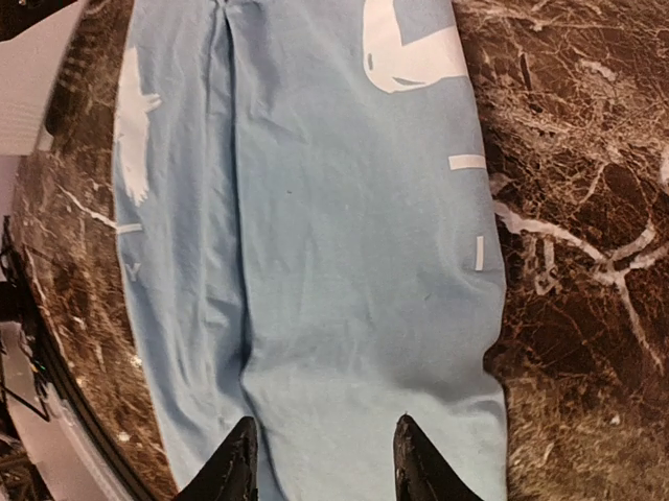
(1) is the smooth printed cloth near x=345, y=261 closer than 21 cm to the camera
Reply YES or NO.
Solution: YES.
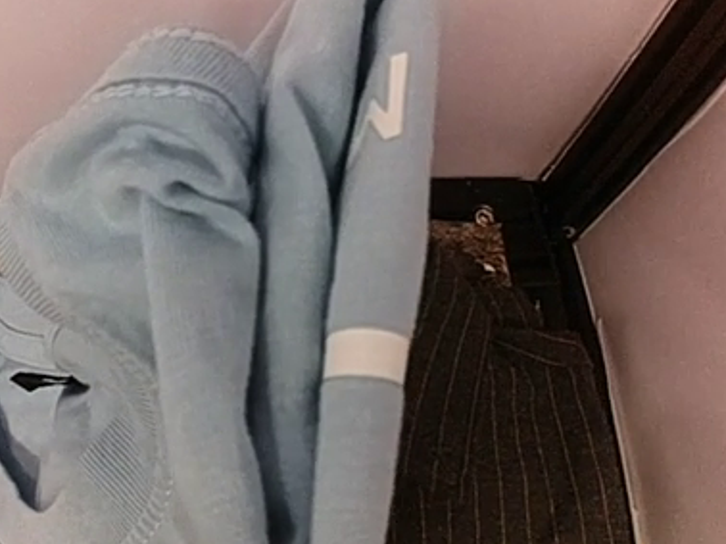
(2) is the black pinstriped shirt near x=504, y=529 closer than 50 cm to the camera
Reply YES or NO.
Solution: YES.
